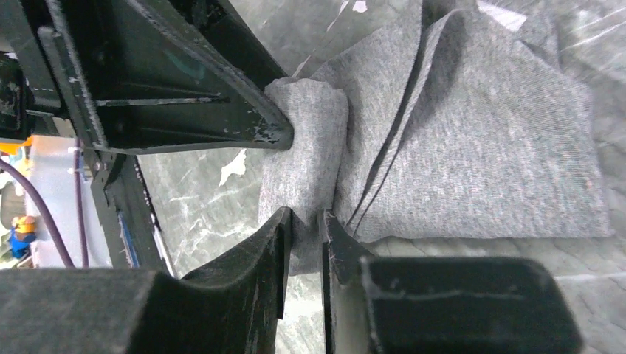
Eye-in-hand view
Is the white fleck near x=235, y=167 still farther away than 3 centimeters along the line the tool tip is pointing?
Yes
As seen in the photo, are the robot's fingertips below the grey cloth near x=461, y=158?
Yes
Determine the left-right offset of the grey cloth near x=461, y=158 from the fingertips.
Right 6.2 centimeters
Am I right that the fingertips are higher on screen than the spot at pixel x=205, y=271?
Yes
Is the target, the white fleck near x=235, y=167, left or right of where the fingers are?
Left
